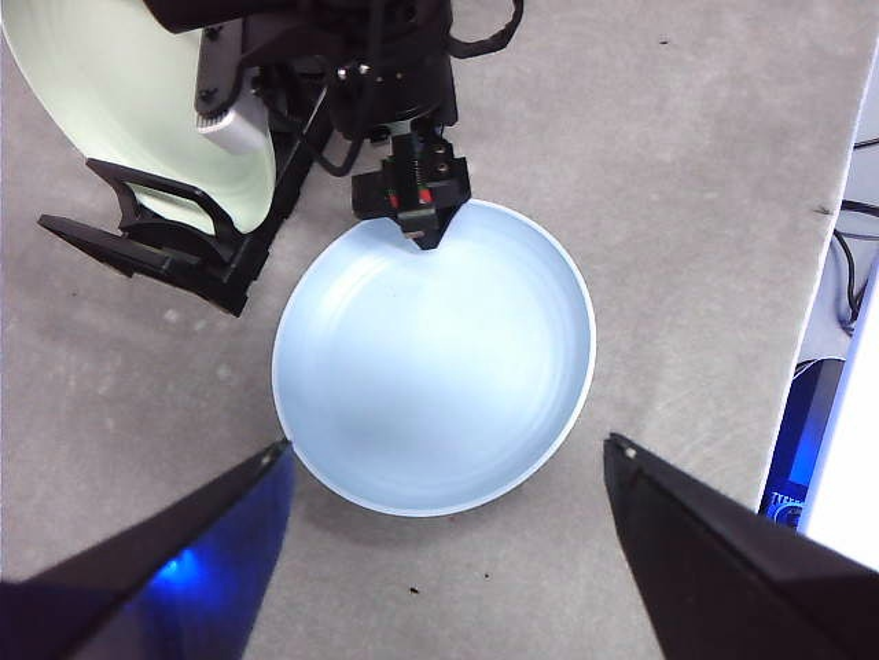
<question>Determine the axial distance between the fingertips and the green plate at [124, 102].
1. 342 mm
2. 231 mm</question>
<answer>1.</answer>
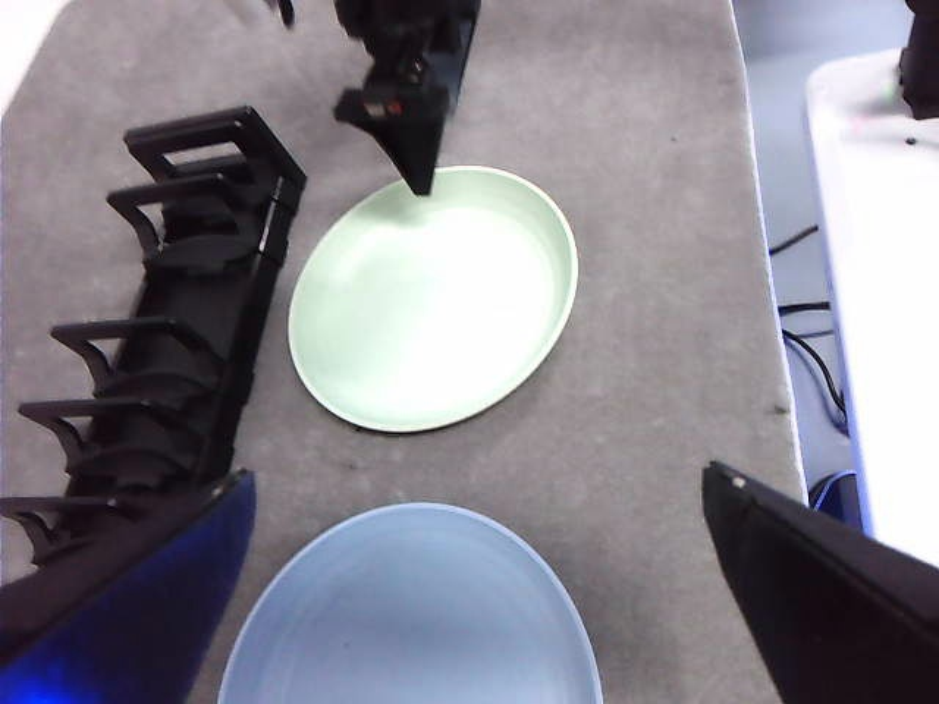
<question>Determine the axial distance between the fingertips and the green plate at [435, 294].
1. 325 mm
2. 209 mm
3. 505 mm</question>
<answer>1.</answer>
